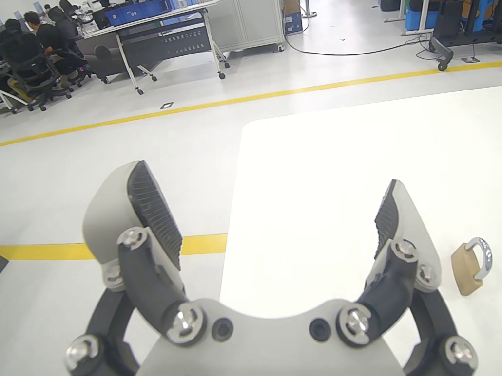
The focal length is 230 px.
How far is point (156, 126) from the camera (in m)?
2.113
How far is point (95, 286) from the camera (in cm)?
106.4
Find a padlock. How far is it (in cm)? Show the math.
Pixel: (471, 268)
Edge pixels: (465, 242), (480, 286)
Size in the image = sqrt((480 - 465)**2 + (286 - 242)**2) = 46 px
Physical size ~ 4.5 cm
Depth = focal length * physical size / size in the image = 230 * 4.5 / 46 = 22.5 cm
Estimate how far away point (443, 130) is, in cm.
41.1
